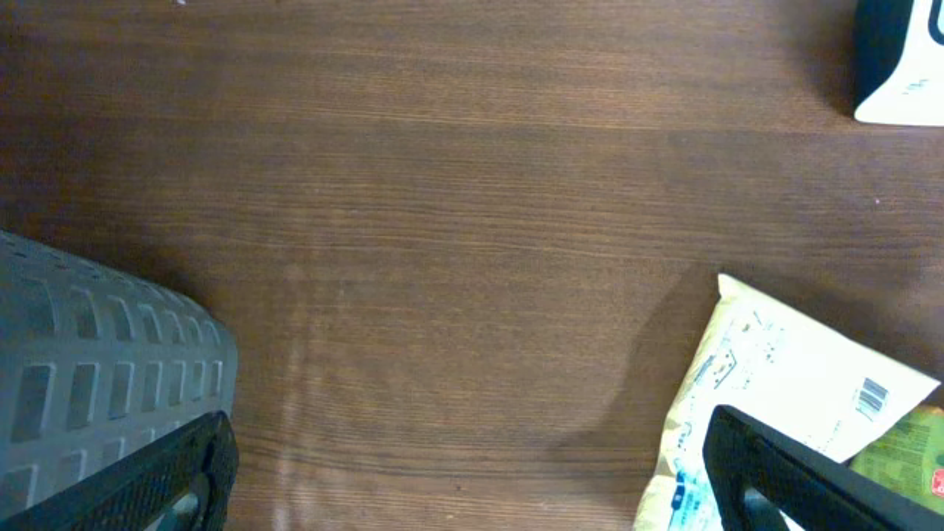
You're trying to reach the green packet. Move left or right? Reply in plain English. The green packet is positioned to the gripper's right.
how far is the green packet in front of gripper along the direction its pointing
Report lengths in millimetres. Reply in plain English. The forward distance from the fingertips along the gripper's pointing direction to the green packet is 135 mm.
